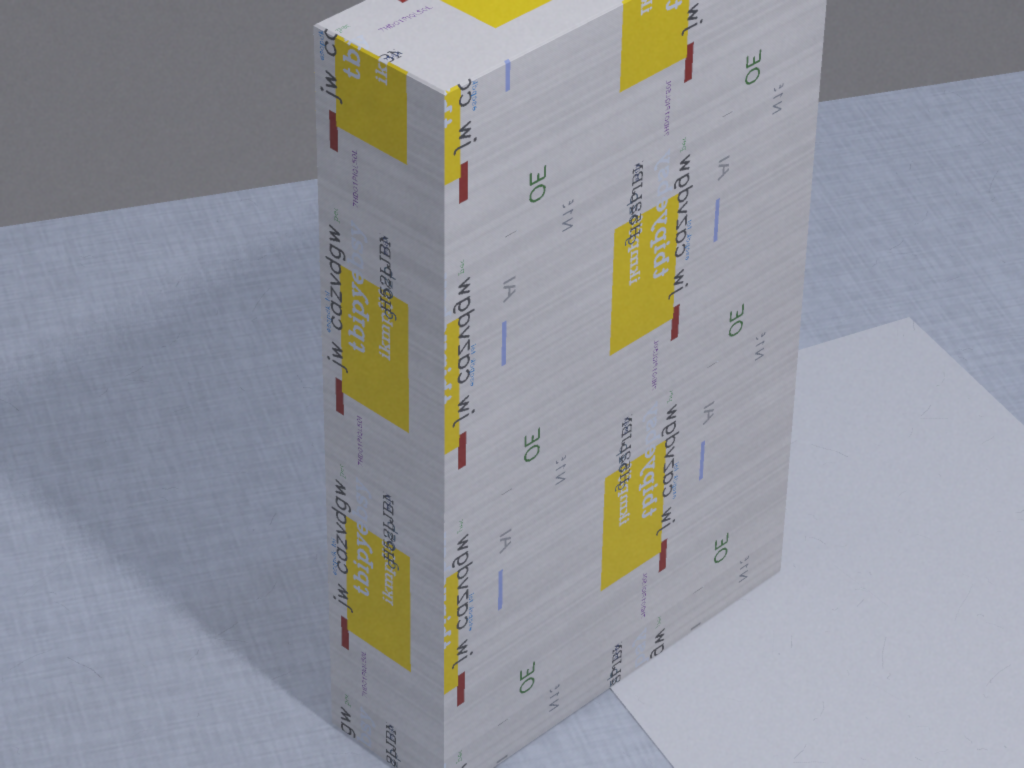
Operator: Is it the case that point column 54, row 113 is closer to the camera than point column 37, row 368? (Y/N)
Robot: N.
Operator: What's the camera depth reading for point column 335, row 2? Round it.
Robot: Relative to the camera, point column 335, row 2 sits at a depth of 3.4 m.
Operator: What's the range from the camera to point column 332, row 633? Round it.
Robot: The distance from the camera to point column 332, row 633 is 1.2 m.
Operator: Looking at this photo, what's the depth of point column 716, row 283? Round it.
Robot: The distance between the camera and point column 716, row 283 comes out to 1.1 m.
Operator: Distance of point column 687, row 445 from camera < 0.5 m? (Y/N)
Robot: N.
